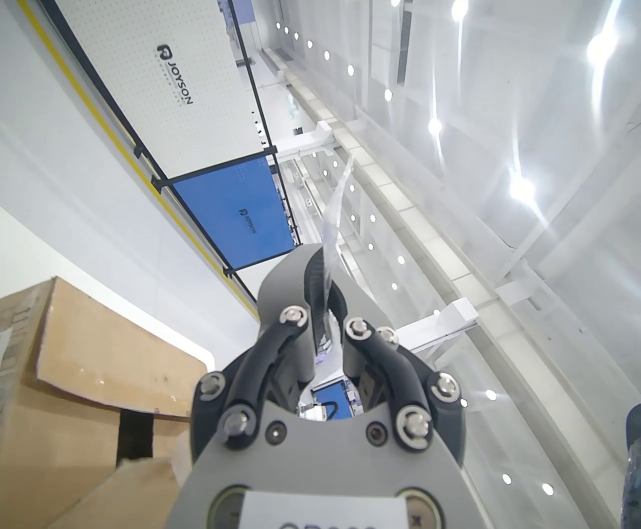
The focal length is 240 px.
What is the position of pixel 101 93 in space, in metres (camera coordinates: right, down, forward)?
(-1.607, -1.220, 1.559)

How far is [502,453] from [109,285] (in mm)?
7578

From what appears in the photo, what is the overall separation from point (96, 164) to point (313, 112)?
22.521 feet

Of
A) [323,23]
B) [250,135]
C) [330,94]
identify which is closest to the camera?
[250,135]

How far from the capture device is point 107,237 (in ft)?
4.522

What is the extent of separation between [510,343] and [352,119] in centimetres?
644.1

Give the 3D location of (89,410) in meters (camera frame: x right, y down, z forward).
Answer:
(-0.222, 0.137, 0.207)

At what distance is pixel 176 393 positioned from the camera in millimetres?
337

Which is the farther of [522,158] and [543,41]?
[522,158]

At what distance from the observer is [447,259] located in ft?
17.042

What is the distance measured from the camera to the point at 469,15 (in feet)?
9.718

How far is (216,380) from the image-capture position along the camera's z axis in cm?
7.4

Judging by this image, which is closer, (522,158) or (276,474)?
(276,474)

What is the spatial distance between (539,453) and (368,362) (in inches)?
277.00

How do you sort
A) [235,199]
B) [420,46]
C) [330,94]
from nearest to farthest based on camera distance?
[235,199], [420,46], [330,94]

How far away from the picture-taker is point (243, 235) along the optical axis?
2.967 meters

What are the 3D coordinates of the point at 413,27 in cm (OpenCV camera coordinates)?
(148.8, -407.0, 382.8)

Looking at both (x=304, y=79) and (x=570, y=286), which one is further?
(x=304, y=79)

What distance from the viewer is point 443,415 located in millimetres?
64

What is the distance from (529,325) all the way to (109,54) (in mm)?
6383

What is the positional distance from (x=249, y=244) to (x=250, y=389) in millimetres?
3222

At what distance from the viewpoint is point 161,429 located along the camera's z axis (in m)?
0.286

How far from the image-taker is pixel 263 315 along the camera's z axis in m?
0.095
